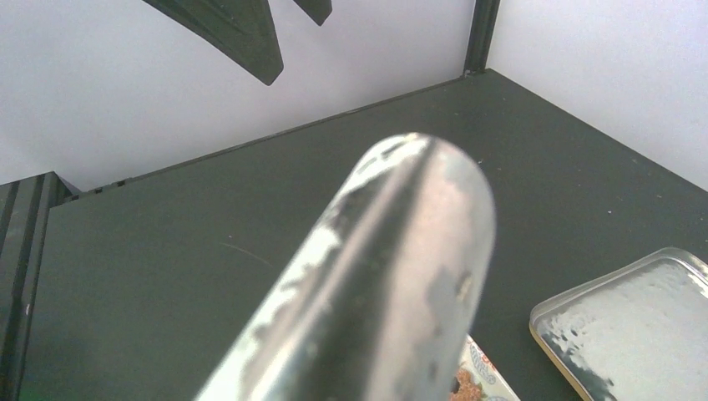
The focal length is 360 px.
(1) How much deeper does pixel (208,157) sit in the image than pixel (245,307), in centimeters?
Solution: 17.8 cm
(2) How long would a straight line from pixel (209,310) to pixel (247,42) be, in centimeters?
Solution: 27.0 cm
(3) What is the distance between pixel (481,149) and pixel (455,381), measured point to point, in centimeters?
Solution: 31.5 cm
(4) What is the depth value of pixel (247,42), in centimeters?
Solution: 15.0 cm
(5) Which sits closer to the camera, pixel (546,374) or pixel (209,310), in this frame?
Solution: pixel (546,374)
